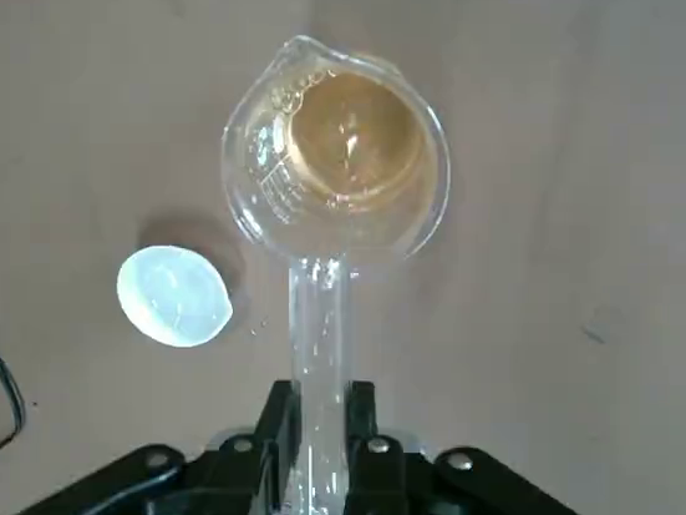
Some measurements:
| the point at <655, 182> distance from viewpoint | 0.248 meters |
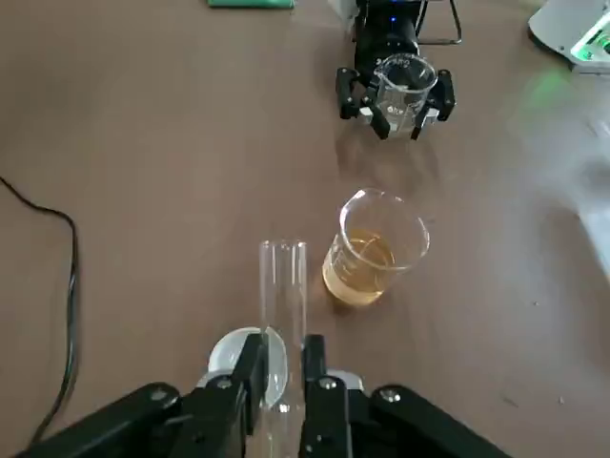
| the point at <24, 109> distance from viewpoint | 0.427 meters |
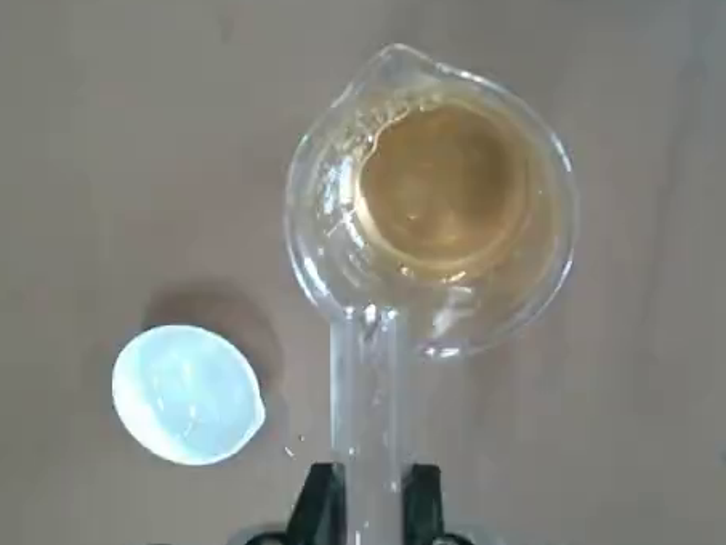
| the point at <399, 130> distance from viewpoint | 0.240 meters |
